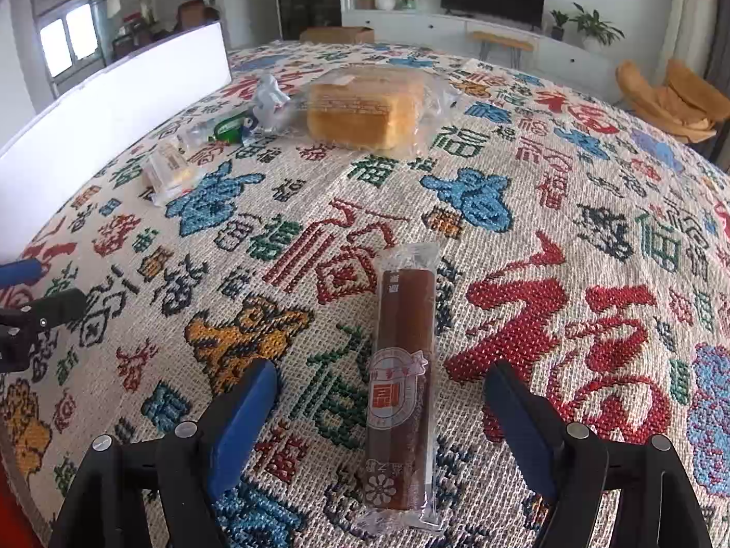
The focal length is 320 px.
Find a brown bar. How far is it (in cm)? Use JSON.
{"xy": [400, 391], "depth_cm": 9.8}
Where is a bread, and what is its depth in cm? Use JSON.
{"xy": [362, 107], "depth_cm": 18.5}
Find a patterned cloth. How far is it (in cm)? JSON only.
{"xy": [603, 260], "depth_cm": 15.3}
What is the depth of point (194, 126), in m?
0.278
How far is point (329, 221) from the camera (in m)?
0.172
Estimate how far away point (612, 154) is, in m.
0.239
